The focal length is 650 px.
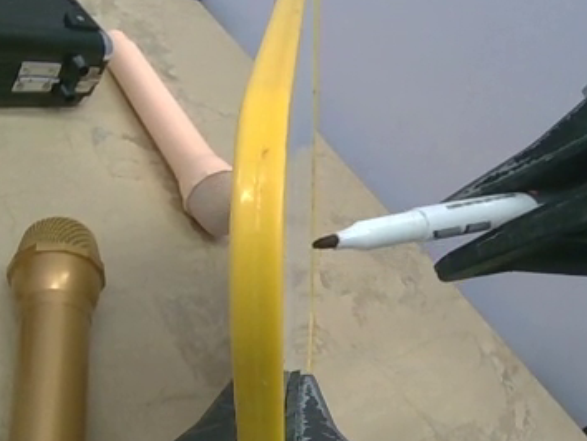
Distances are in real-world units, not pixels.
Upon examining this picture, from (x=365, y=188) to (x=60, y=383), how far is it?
0.508m

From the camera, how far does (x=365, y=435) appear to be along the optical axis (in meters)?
0.439

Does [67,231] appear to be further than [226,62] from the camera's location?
No

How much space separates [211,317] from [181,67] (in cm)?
34.1

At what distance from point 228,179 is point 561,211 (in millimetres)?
319

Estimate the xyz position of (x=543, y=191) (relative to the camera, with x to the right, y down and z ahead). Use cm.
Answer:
(7.9, -0.9, 20.4)

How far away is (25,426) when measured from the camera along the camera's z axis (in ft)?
0.899

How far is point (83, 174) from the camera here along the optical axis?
18.32 inches

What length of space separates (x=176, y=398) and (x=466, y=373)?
0.318 meters

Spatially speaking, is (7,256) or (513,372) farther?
(513,372)

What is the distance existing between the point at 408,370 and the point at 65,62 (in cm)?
35.4

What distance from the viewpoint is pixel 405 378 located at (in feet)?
1.708

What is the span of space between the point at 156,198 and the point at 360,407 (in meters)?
0.218

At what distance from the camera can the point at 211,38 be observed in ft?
2.608

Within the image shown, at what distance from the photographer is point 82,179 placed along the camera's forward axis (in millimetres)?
460

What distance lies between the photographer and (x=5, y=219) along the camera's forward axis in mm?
390

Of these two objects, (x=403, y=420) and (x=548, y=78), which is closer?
(x=403, y=420)

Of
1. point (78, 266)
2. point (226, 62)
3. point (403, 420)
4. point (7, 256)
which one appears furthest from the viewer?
point (226, 62)

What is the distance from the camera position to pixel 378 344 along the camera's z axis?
0.532m

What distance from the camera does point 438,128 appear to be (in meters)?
0.741

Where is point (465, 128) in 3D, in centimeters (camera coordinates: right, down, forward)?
(19.0, -10.1, 72.4)

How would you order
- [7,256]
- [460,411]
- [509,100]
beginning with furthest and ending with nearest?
[509,100]
[460,411]
[7,256]

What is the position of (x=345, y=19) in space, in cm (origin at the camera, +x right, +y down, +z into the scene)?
(6.3, -23.8, 79.7)
